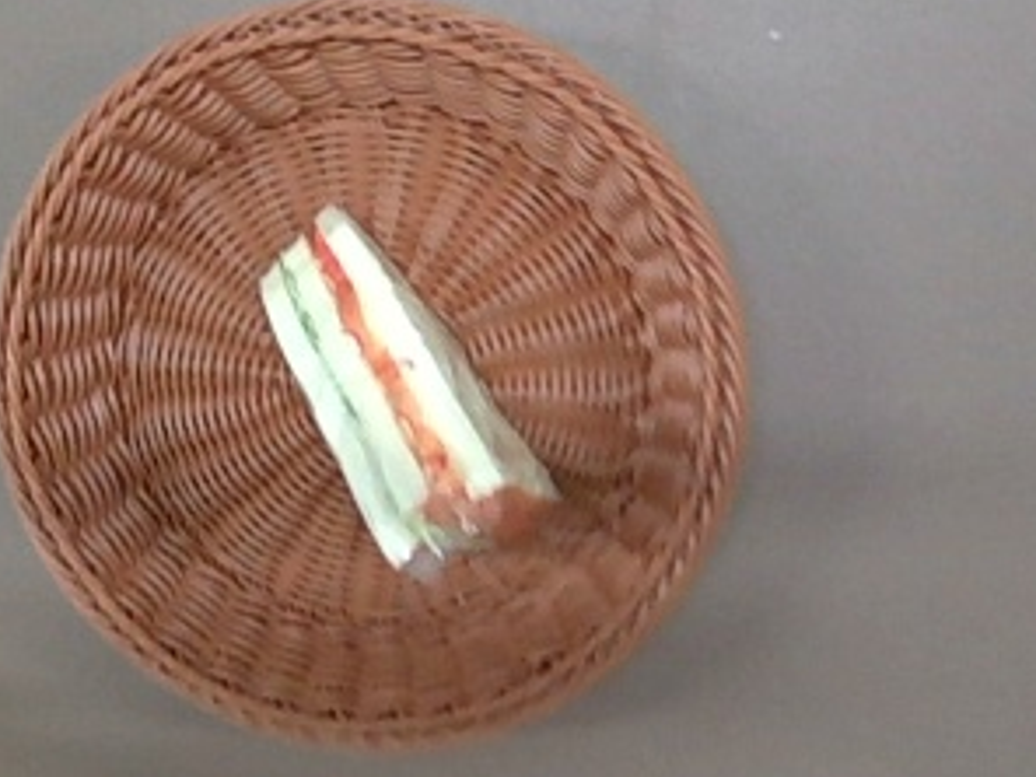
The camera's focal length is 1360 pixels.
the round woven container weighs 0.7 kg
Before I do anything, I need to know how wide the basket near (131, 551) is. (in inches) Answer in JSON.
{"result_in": 11.5}
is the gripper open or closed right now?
there's no gripper visible in this photo, so i can't tell.
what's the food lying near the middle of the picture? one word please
sandwich
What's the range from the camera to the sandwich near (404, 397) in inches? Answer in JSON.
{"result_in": 18.9}
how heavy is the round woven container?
it weighs 0.7 kg.
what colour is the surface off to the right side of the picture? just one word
grey
